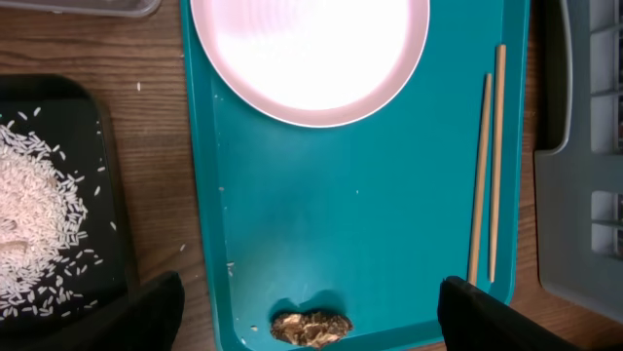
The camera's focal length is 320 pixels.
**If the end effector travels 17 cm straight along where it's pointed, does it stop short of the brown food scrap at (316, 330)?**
No

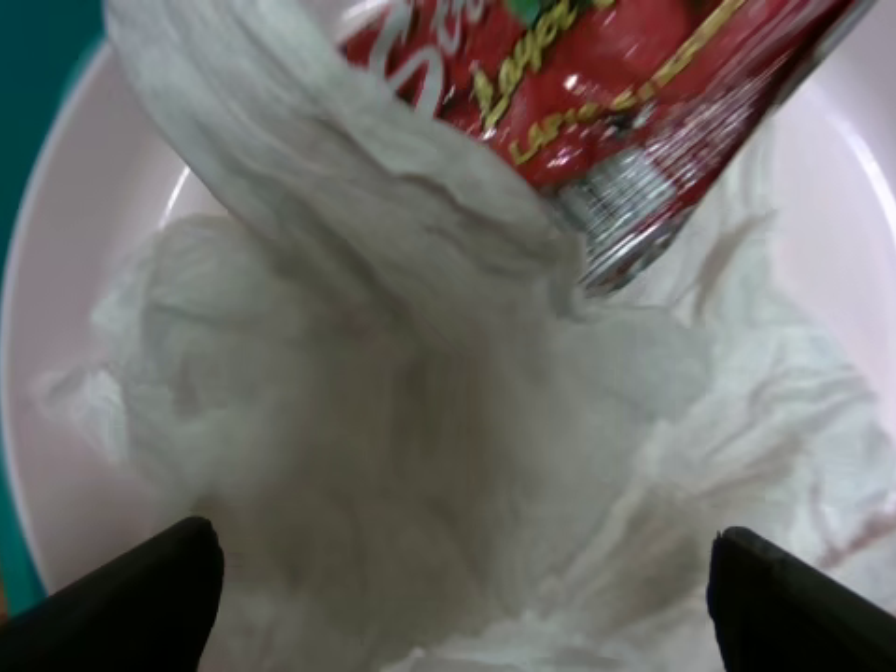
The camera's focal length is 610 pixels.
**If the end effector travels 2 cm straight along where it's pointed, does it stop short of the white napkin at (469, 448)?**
Yes

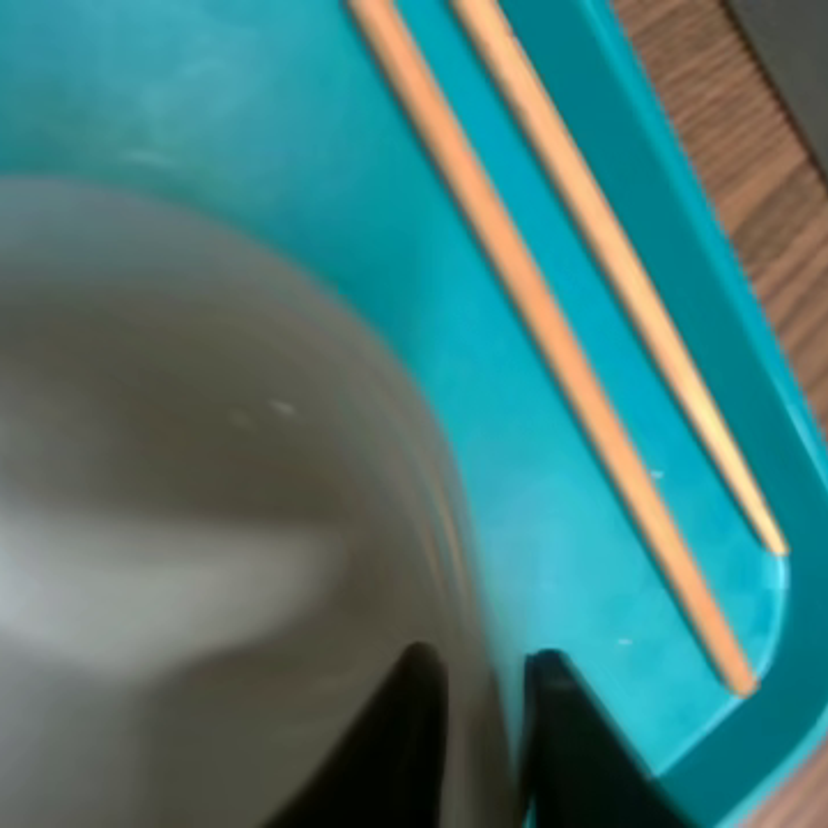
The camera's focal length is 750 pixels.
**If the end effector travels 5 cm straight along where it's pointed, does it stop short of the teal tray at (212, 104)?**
Yes

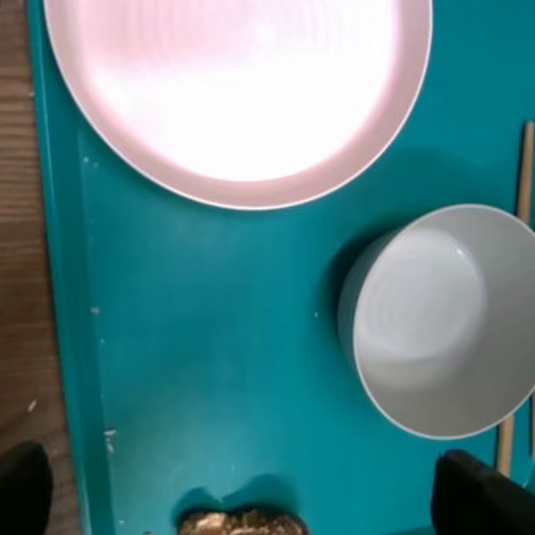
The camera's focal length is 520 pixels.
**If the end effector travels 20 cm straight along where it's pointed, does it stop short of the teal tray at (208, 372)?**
No

